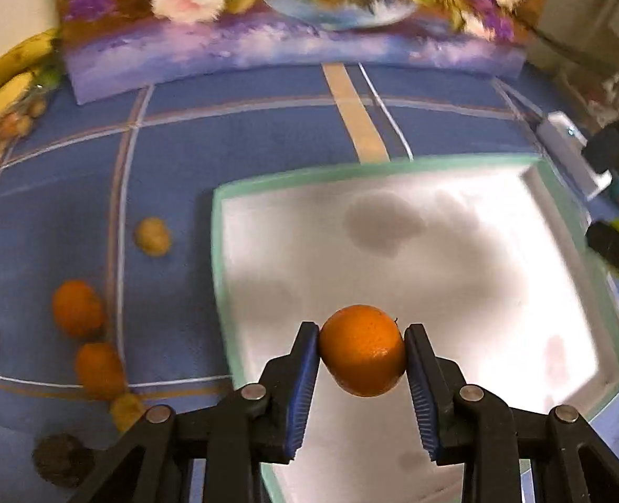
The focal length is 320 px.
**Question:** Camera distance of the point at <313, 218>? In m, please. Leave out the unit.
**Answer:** 0.227

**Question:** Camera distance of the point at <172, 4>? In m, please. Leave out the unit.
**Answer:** 0.227

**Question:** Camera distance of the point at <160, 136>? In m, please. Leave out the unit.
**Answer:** 0.255

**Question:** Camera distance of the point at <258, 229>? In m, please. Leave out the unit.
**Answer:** 0.220

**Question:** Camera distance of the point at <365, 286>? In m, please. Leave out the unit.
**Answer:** 0.209

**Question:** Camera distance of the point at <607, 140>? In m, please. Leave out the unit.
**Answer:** 0.226

